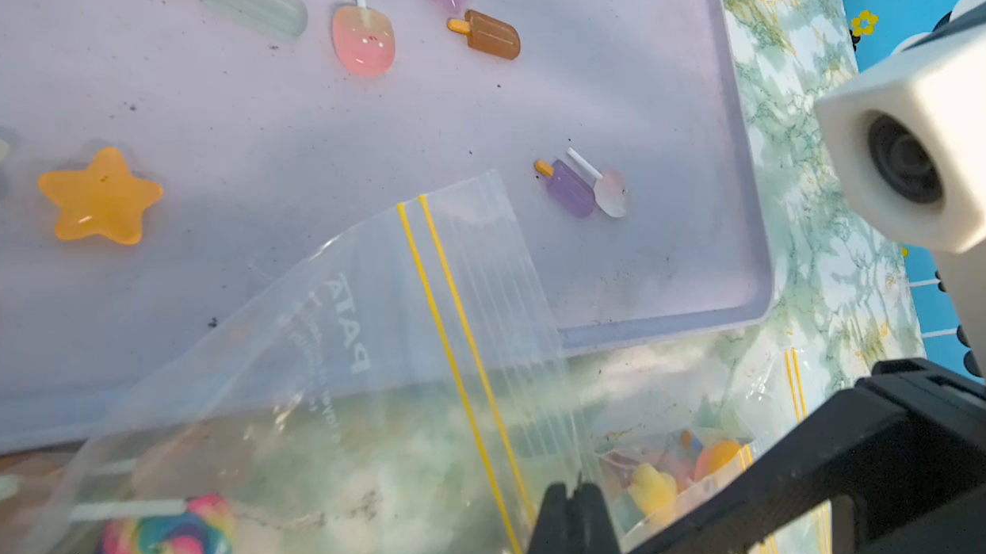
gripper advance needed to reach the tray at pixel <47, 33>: 7.4 centimeters.
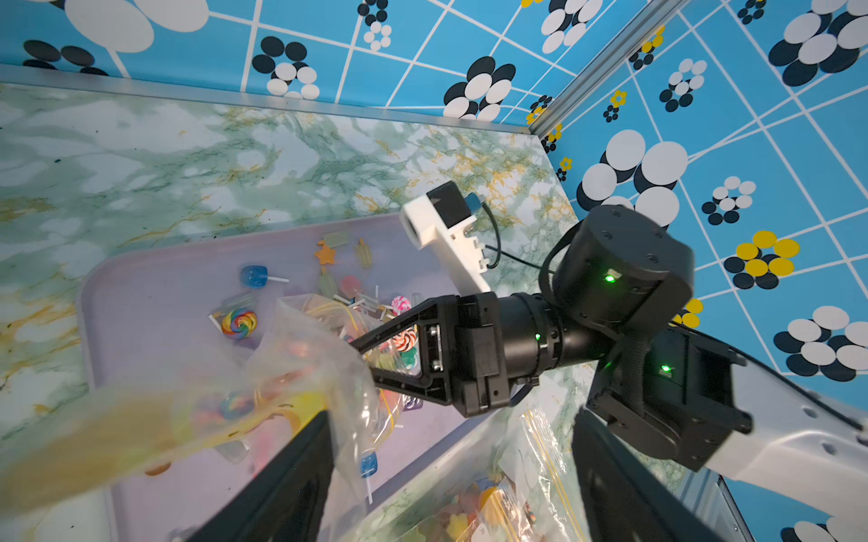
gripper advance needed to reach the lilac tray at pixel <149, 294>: 15.2 centimeters.
